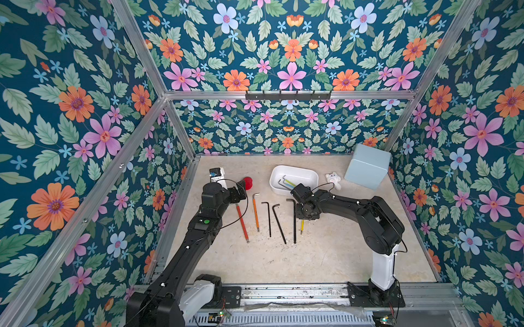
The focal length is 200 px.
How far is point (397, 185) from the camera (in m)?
1.138
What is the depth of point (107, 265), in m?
0.673
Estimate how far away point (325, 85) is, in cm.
93.6
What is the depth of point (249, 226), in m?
0.938
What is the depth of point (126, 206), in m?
0.757
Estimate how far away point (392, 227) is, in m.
0.529
